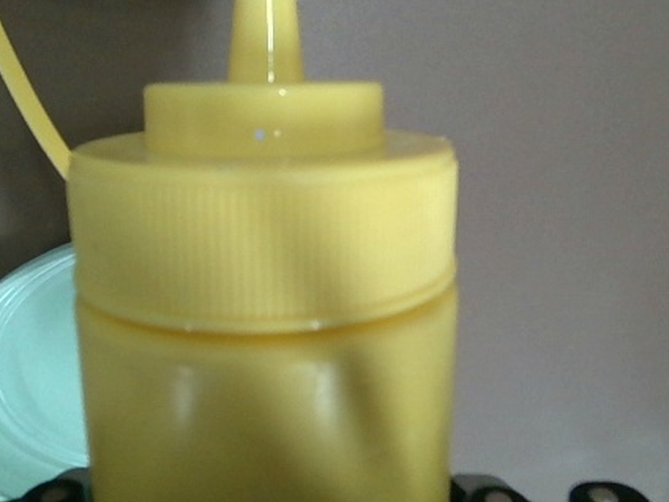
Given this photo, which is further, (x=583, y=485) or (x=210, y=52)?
(x=210, y=52)

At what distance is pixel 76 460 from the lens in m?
0.33

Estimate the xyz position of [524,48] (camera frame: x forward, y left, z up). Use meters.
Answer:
(0.260, -0.083, 0.088)

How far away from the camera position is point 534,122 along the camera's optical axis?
0.29m

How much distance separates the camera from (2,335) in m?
0.26

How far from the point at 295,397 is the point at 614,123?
28.1cm

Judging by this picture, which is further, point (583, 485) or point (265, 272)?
point (583, 485)

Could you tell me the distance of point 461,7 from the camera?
0.24m

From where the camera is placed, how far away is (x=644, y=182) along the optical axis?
13.12 inches

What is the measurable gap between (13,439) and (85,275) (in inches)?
10.61

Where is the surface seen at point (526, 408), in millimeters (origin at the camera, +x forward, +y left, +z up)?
(437, -135, -110)

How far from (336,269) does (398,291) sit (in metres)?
0.01

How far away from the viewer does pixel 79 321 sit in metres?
0.08

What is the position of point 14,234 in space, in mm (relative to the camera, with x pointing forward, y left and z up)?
(245, 129, 7)

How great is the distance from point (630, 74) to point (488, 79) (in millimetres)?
77

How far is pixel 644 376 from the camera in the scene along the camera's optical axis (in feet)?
1.51

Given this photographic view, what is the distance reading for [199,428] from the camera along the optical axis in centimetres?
7.7

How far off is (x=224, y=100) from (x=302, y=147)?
0.036 ft

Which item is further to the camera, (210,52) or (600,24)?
(600,24)

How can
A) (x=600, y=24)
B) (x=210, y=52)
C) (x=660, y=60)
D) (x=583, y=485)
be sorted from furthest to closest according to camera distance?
(x=660, y=60)
(x=600, y=24)
(x=210, y=52)
(x=583, y=485)

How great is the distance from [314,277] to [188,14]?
174 mm

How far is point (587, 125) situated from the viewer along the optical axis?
0.30m

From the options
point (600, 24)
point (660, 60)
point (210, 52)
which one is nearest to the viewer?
point (210, 52)
